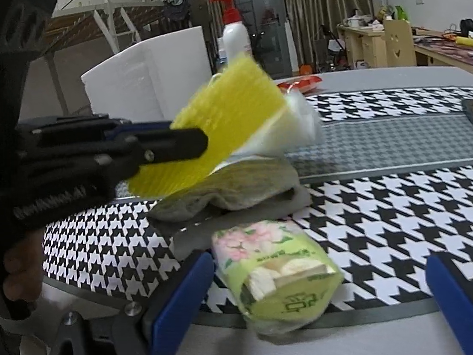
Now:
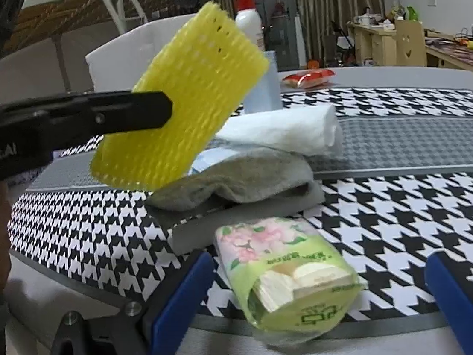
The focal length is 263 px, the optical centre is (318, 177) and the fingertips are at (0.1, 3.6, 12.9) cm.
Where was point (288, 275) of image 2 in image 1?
[275, 270]
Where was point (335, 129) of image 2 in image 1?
[320, 135]
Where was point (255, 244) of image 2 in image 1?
[246, 245]
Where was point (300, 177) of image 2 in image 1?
[286, 182]
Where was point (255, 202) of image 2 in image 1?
[246, 208]
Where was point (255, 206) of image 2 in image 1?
[248, 212]
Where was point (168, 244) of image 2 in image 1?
[170, 251]
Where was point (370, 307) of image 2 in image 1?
[354, 298]
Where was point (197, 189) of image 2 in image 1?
[194, 200]
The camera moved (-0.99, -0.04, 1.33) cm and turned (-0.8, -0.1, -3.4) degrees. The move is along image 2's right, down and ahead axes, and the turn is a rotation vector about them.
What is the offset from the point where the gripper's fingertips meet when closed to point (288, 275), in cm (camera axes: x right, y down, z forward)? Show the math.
Match in image 1: (275, 270)
Lens distortion: small
With the camera's turn undone = (275, 270) rotated by (0.8, 0.1, 3.4) degrees = (270, 263)
Parallax in x = 270 - 288 = -18 px
Pixels from centre = 270 - 318 = -48 px
Depth = (focal length * move right - pixels from centre * move ahead) / parallax = (263 * (-0.99) - (-48) * 1.33) / (-18) = (-260.37 - (-63.84)) / (-18) = -196.53 / (-18) = 10.9 cm
Right of the camera ~ -1.3 cm
Down from the camera ~ 4.3 cm
From the fingertips = (right, down, depth) - fingertips = (-1.3, 4.3, 10.9) - (0.1, 3.6, 12.9) = (-1.4, 0.7, -2.0) cm
Between the fingers? yes
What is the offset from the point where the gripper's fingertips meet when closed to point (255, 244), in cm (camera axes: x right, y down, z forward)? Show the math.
Match in image 1: (246, 245)
Lens distortion: small
With the camera's turn undone = (246, 245) rotated by (0.8, 0.1, 3.4) degrees = (243, 237)
Parallax in x = 243 - 255 = -12 px
Pixels from centre = 243 - 318 = -75 px
Depth = (focal length * move right - pixels from centre * move ahead) / parallax = (263 * (-0.99) - (-75) * 1.33) / (-12) = (-260.37 - (-99.75)) / (-12) = -160.62 / (-12) = 13.4 cm
Right of the camera ~ -3.4 cm
Down from the camera ~ 3.6 cm
From the fingertips = (right, down, depth) - fingertips = (-3.4, 3.6, 13.4) - (0.1, 3.6, 12.9) = (-3.5, 0.0, 0.5) cm
Between the fingers? maybe
